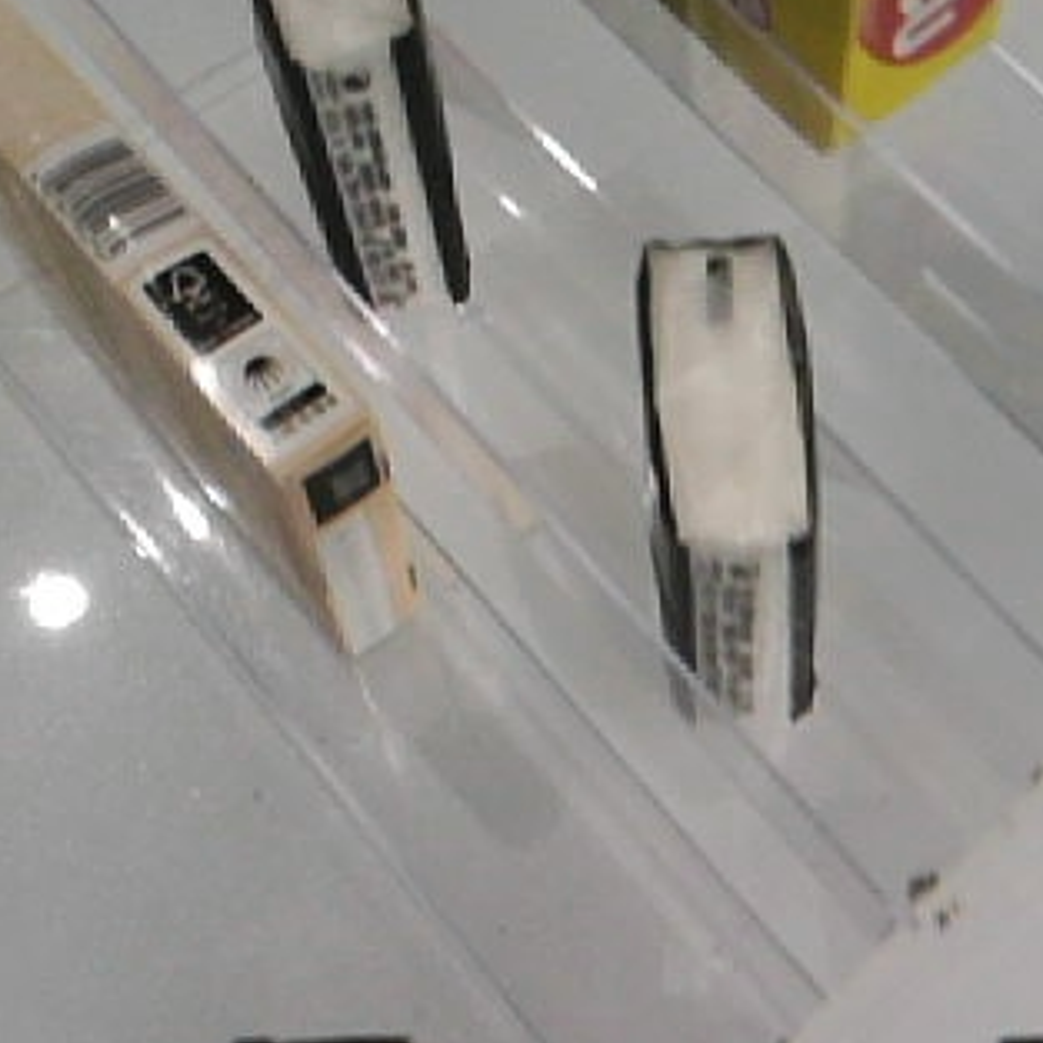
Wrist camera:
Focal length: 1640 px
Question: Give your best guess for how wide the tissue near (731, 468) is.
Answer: about 2.5 centimeters

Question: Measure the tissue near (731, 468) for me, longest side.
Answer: about 8.9 centimeters

